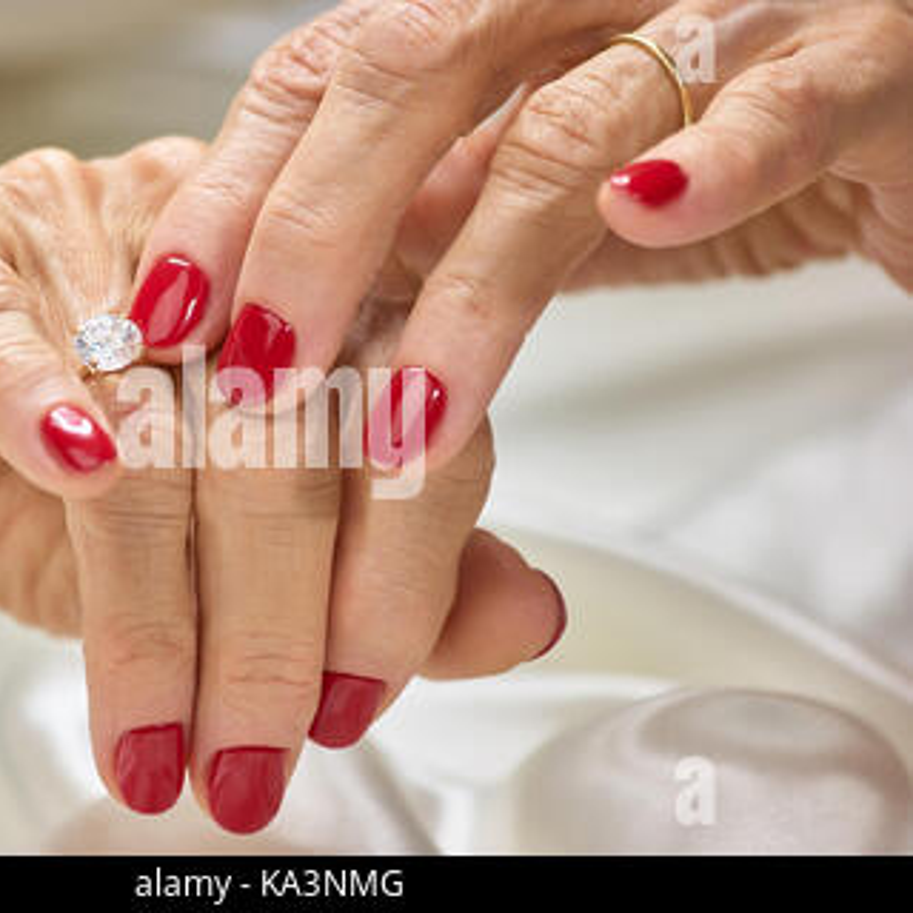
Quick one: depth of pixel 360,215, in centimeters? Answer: 29.8 centimeters
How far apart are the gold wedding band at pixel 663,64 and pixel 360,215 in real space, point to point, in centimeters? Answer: 4.7 centimeters
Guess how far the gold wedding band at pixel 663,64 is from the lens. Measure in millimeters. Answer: 302 millimeters
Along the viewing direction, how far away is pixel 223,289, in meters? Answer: 0.306 meters
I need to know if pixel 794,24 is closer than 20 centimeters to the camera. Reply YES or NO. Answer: NO
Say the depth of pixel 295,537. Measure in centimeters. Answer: 30.2 centimeters
